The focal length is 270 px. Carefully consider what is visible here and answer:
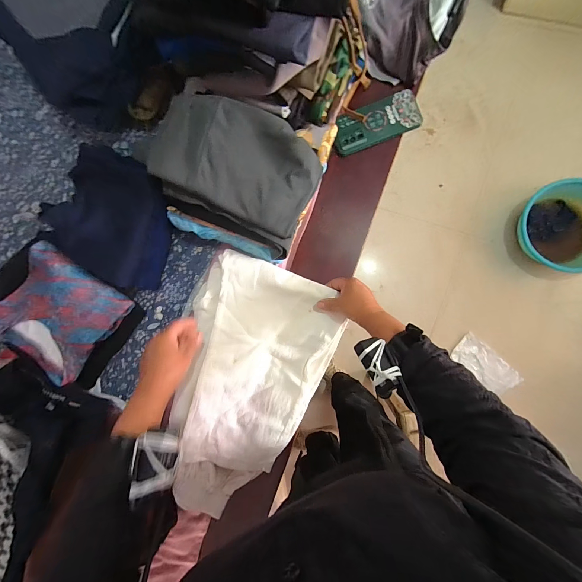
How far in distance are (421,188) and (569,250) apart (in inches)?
26.04

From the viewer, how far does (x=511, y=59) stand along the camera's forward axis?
45.86 inches

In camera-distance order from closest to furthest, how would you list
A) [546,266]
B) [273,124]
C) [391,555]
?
[391,555], [273,124], [546,266]

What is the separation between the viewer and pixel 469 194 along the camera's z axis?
3.937ft

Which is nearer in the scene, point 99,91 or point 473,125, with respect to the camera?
point 99,91

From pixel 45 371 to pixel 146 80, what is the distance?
23.13 inches

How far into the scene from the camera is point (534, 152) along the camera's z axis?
1228 mm

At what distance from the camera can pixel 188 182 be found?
41.7 centimetres

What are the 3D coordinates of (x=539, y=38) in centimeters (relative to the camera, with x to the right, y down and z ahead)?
(105.1, -106.9, 114.9)

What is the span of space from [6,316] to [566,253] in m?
1.829

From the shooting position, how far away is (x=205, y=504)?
1.536 feet

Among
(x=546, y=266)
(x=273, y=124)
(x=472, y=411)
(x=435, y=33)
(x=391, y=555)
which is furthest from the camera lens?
(x=546, y=266)

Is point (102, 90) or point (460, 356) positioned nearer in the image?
point (102, 90)

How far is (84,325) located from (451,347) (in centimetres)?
126.4

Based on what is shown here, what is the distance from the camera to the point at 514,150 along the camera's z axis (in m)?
1.211

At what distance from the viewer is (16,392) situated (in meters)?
0.520

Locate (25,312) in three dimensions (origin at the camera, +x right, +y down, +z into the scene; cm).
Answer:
(-50.5, 4.0, 51.7)

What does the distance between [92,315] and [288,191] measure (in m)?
0.421

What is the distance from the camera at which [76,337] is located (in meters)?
0.497

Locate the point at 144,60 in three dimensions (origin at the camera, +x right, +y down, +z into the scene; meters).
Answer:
(-0.276, -0.435, 0.512)

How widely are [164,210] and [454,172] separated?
4.094 feet

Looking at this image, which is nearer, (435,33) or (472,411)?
(472,411)

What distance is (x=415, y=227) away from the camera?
120.1cm
